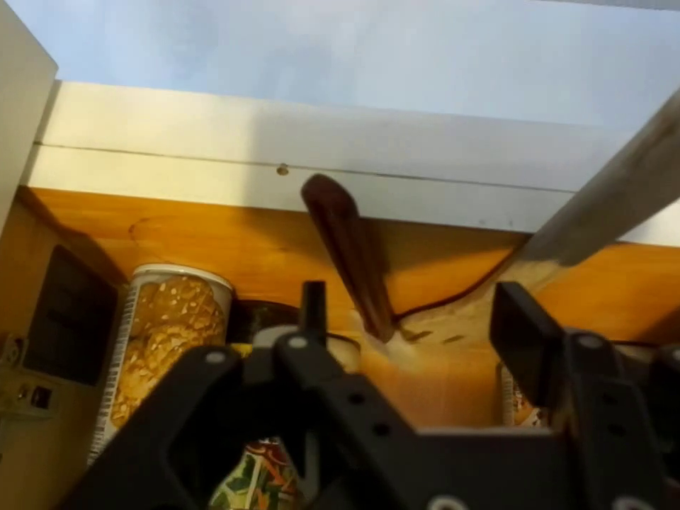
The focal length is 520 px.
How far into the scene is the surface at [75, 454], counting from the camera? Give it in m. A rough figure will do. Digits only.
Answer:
0.25
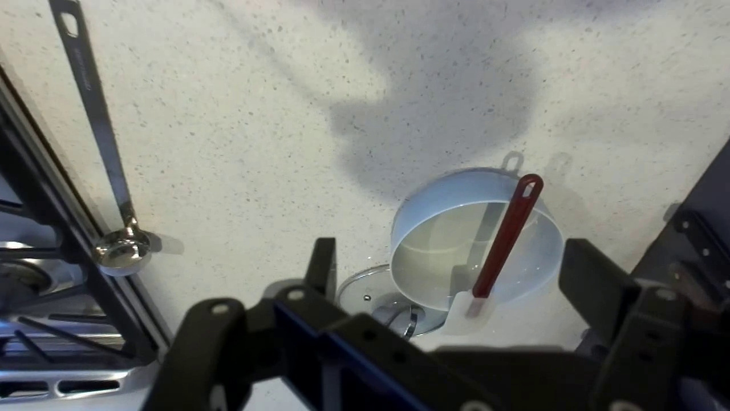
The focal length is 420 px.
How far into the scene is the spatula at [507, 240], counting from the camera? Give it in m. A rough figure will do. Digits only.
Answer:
0.38
